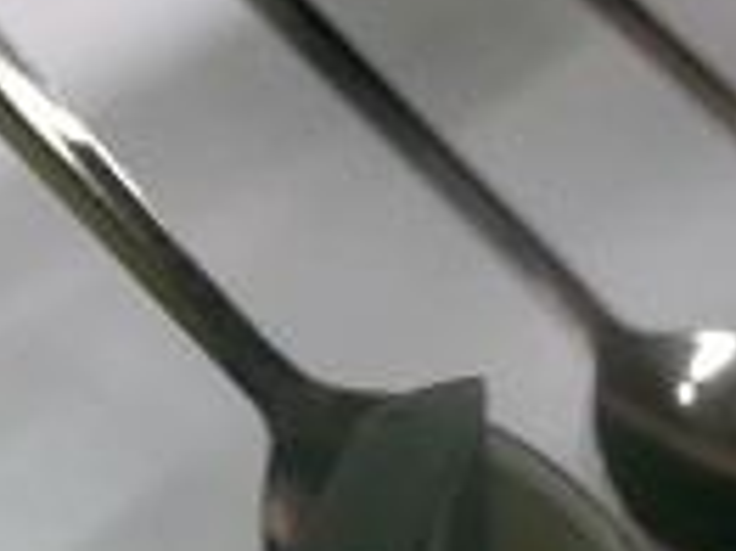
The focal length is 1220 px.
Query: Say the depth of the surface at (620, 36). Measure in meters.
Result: 0.196 meters
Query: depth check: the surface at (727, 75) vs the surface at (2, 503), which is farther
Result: The surface at (727, 75)
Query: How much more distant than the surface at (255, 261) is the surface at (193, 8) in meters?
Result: 0.026 meters
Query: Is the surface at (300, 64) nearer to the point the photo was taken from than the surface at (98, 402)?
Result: No
